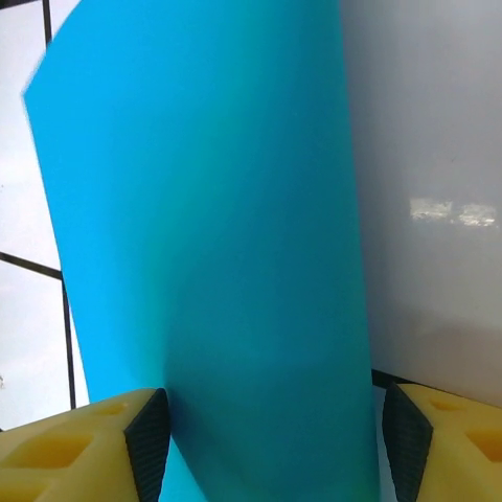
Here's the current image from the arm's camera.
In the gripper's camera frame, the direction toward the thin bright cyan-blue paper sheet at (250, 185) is up.
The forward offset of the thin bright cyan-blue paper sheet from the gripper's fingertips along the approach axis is 11 millimeters.
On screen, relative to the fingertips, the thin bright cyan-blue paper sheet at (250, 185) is higher.
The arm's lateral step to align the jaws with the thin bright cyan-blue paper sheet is 5 millimeters to the left.
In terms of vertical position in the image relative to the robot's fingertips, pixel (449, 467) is further down.
